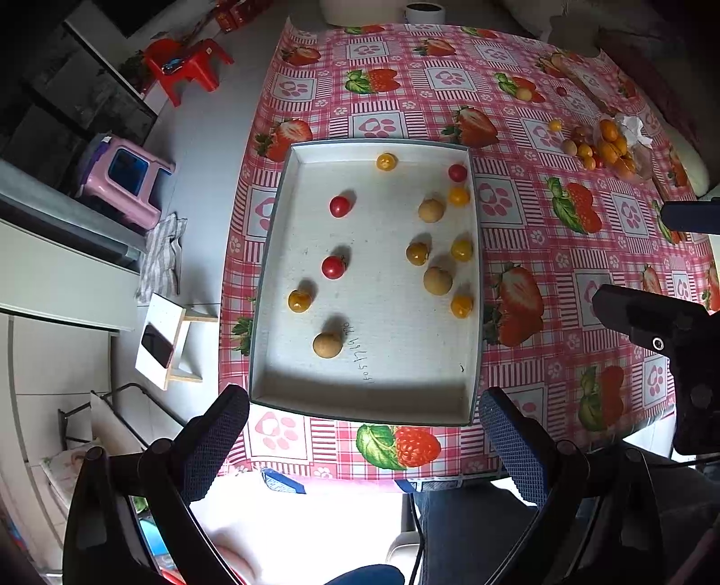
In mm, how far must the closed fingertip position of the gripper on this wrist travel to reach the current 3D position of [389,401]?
142

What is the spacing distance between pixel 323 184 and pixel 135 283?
3.948ft

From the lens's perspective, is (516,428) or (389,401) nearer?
(516,428)

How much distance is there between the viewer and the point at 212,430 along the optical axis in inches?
2.92

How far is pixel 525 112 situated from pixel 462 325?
0.356 m

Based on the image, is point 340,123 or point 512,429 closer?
point 512,429

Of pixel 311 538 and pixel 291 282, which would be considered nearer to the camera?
pixel 291 282

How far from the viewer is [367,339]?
0.268 meters

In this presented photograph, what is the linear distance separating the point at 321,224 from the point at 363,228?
1.84 inches

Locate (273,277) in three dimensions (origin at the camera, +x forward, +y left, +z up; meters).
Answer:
(0.283, 0.094, 0.032)

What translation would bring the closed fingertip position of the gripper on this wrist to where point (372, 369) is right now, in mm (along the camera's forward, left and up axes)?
(133, -10, -25)

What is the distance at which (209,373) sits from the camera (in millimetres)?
887

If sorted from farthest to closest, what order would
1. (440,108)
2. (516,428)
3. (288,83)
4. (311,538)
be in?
(311,538)
(288,83)
(440,108)
(516,428)

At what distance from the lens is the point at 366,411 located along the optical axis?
25.1cm

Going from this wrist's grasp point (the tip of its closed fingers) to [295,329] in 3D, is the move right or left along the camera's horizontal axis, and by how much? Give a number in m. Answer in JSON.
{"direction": "left", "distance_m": 0.068}

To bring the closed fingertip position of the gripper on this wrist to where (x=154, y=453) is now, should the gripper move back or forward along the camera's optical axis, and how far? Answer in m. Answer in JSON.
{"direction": "back", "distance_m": 0.074}

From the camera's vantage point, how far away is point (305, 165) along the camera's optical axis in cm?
31.2

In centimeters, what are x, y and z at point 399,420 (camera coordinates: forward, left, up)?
(23.0, -3.3, -10.0)

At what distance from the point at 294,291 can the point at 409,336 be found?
0.394 ft

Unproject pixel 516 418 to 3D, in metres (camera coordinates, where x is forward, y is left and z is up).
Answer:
(0.082, -0.054, -0.039)

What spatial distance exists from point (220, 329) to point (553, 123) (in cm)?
51.8

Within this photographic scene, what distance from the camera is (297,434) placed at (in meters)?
0.262

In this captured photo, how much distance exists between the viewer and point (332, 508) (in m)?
0.770

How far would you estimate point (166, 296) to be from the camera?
0.943 metres

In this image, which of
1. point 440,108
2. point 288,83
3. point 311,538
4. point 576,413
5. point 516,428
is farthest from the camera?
point 311,538

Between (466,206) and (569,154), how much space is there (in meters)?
0.213

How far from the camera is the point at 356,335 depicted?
0.270 metres
